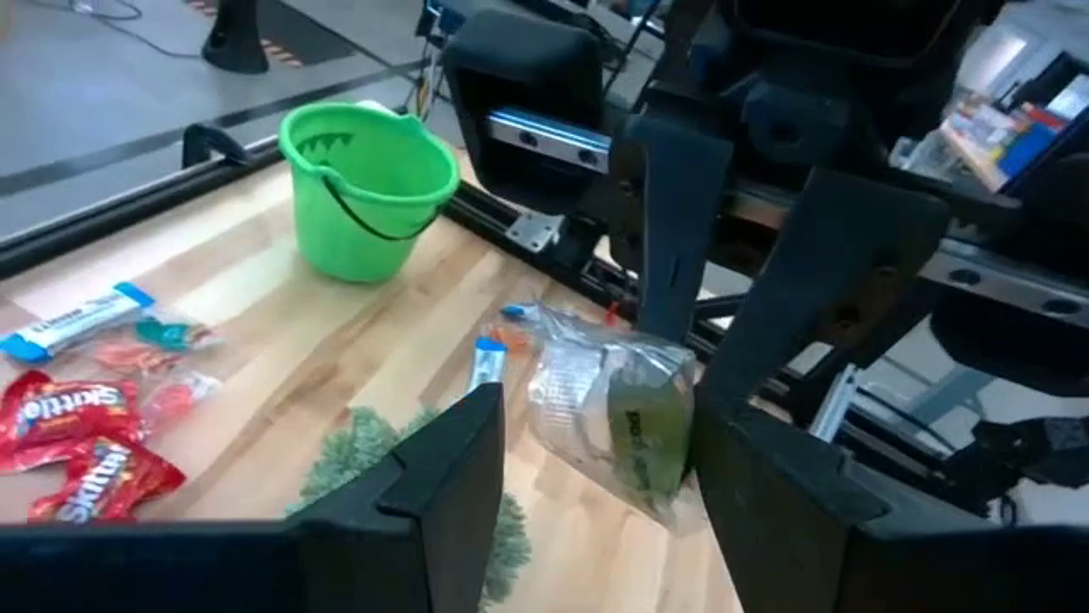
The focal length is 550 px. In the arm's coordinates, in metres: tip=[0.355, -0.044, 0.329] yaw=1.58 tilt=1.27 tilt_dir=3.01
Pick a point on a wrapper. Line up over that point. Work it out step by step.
Wrapper: pixel (616, 406)
Where the gripper would land: (600, 407)
Gap right in the image ≈ 0.000 m
Gap up in the image ≈ -0.005 m
Image right, in the arm's axes = (cos(yaw), sin(yaw)) = (cos(1.58), sin(1.58)) = (-0.009, 1.000)
Image up, in the arm's axes = (-sin(yaw), cos(yaw)) = (-1.000, -0.009)
Move = gap right · image right + gap up · image up = 0.000 · (-0.009, 1.000) + (-0.005) · (-1.000, -0.009) = (0.005, 0.000) m
New position = tip + move = (0.355, -0.044) + (0.005, 0.000) = (0.360, -0.044) m
Length of the move = √(0.005² + 0.000²) = 0.005 m
Lined up before moving (within 0.02 m)? 0.005 < 0.02, so yes
